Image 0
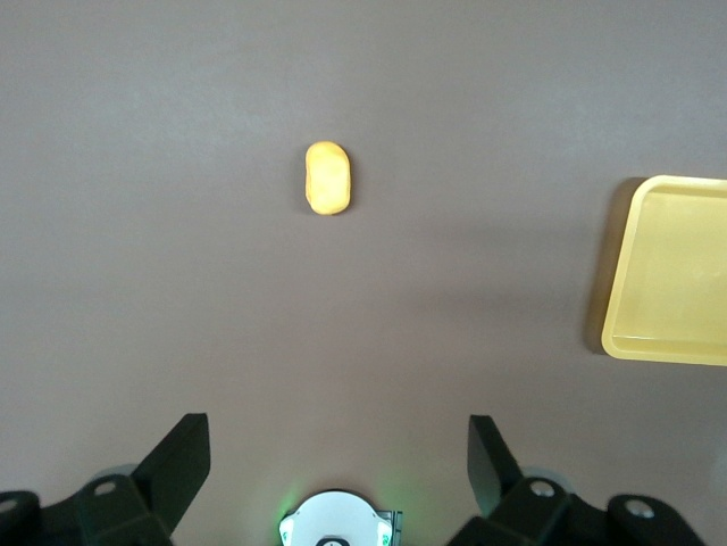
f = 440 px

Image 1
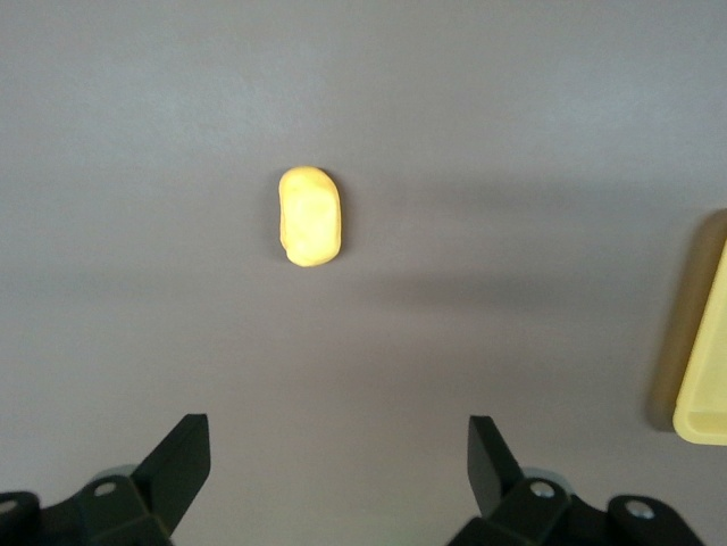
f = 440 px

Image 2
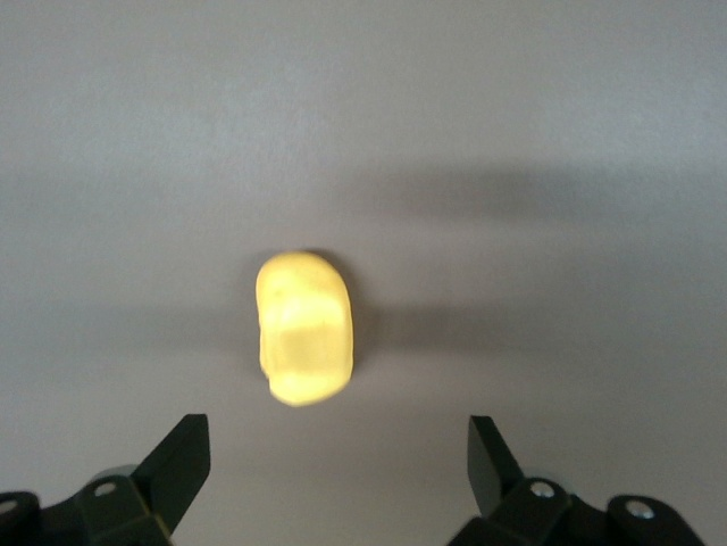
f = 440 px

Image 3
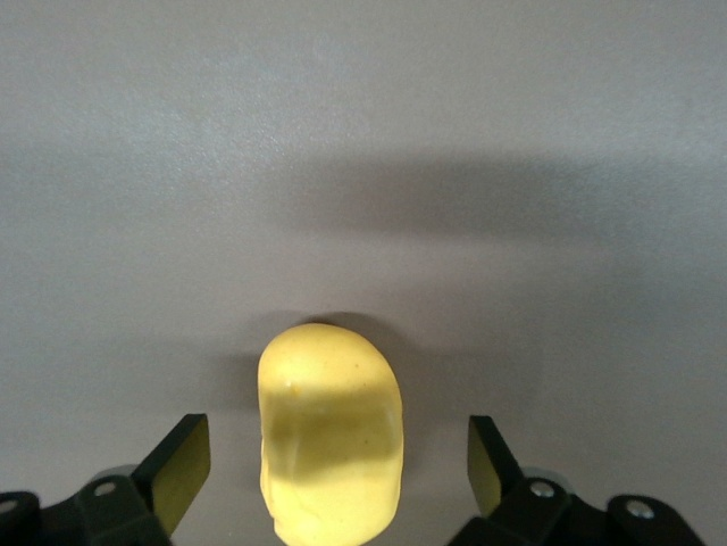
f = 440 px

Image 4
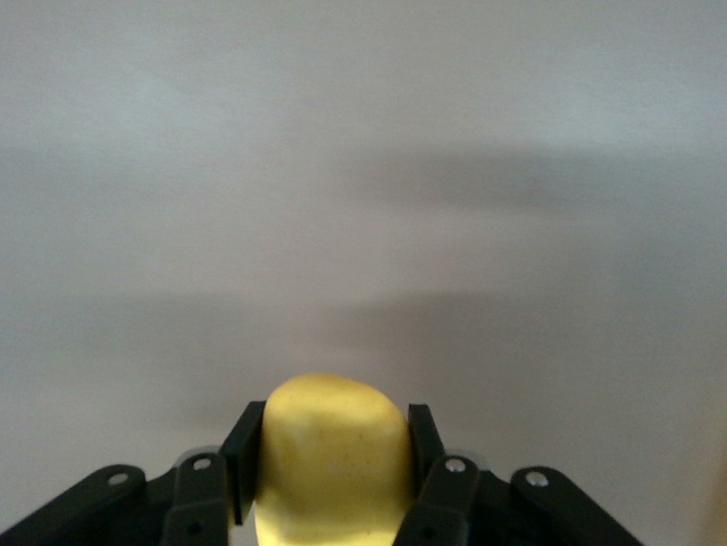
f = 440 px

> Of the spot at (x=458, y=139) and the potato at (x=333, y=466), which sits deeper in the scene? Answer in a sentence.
Checking the spot at (x=458, y=139) against the potato at (x=333, y=466), the farther from the camera turns out to be the spot at (x=458, y=139).
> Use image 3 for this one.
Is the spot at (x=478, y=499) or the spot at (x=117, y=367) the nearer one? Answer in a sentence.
Looking at the spot at (x=478, y=499) and the spot at (x=117, y=367), the camera sits closer to the spot at (x=478, y=499).
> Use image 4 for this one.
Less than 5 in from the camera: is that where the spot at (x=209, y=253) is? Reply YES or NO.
NO
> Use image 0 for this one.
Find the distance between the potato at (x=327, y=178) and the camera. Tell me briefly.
The potato at (x=327, y=178) is at a depth of 21.7 in.
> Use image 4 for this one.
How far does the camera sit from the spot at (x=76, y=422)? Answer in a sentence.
The estimated depth of the spot at (x=76, y=422) from the camera is 11.3 in.
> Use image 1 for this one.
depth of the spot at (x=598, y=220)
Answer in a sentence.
The spot at (x=598, y=220) lies at roughly 17.0 in from the camera.
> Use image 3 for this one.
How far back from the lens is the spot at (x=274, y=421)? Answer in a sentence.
The z-distance from the camera to the spot at (x=274, y=421) is 6.0 in.
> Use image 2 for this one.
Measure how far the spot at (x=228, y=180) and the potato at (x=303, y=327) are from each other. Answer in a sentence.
In the real scene, the spot at (x=228, y=180) and the potato at (x=303, y=327) are separated by 4.0 in, point to point.
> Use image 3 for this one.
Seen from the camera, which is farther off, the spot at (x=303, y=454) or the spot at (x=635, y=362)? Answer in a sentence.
Seen from the camera, of the spot at (x=303, y=454) and the spot at (x=635, y=362) the further one is the spot at (x=635, y=362).
